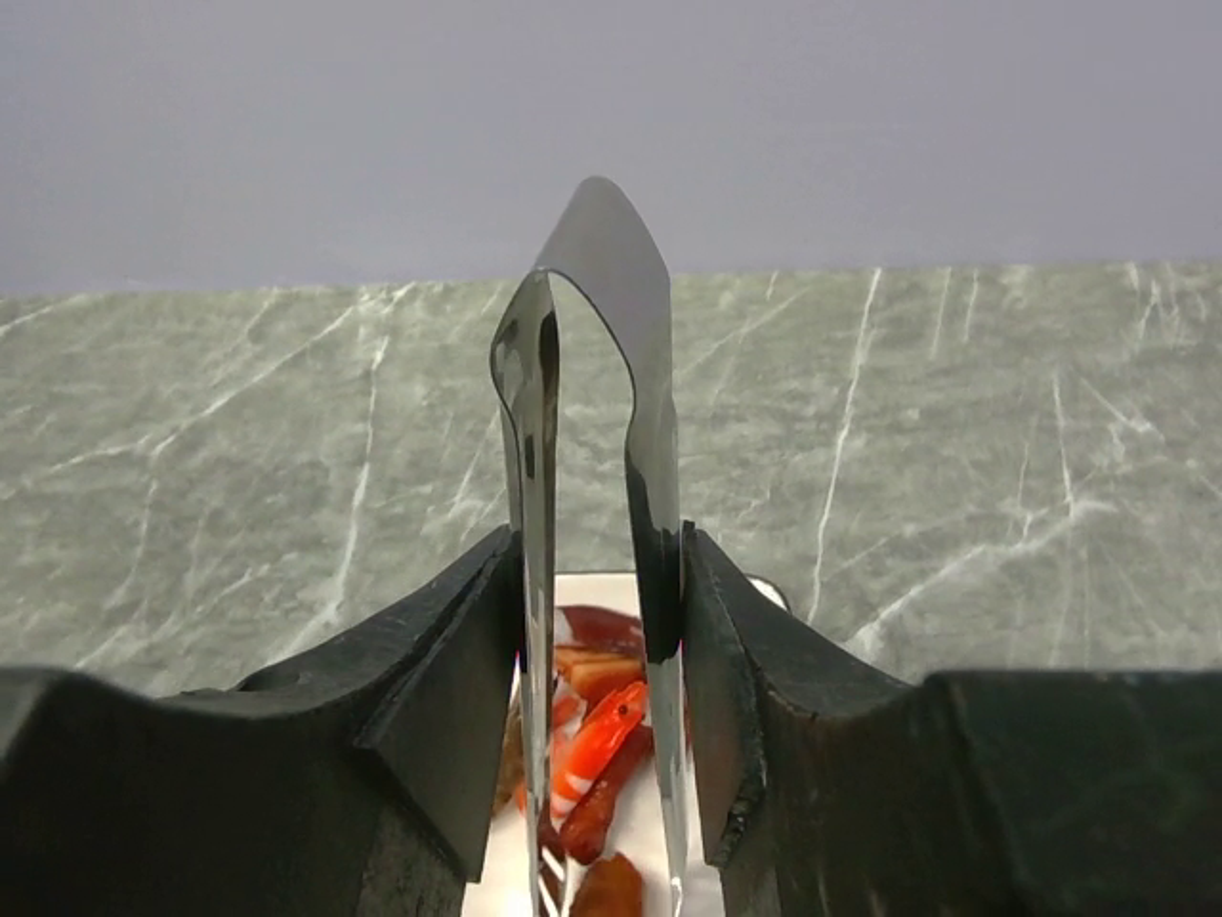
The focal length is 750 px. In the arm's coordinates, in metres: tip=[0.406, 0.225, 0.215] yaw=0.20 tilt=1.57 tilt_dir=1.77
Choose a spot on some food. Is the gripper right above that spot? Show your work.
Food: pixel (596, 742)
Spot straight below the gripper: (598, 547)
Gap right in the image ≈ -0.025 m
Gap up in the image ≈ 0.016 m, ignoring height (the point only appears below the landing spot because of the viewpoint)
Image right, in the arm's axes = (cos(yaw), sin(yaw)) = (cos(0.20), sin(0.20)) = (0.980, 0.199)
Image up, in the arm's axes = (-sin(yaw), cos(yaw)) = (-0.199, 0.980)
Move = gap right × image right + gap up × image up = -0.025 × (0.980, 0.199) + 0.016 × (-0.199, 0.980) = (-0.028, 0.011) m
Goal = tip + move = (0.406, 0.225) + (-0.028, 0.011) = (0.378, 0.236) m
Length of the move = √((-0.028)² + 0.011²) = 0.030 m
Lined up (within 0.02 m)? 0.030 ≥ 0.02, so no
